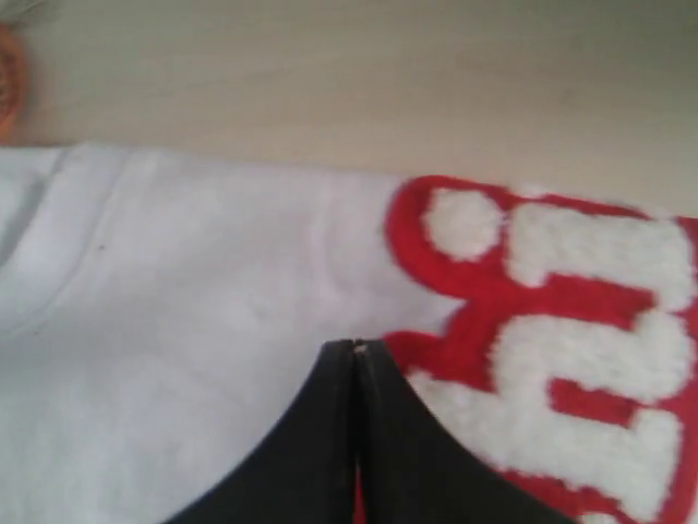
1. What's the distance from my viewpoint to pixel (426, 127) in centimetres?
17.1 centimeters
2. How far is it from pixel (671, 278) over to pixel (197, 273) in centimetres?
14.6 centimeters
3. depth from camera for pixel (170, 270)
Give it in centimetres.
17.4 centimeters
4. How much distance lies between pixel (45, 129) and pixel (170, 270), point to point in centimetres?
6.6 centimeters
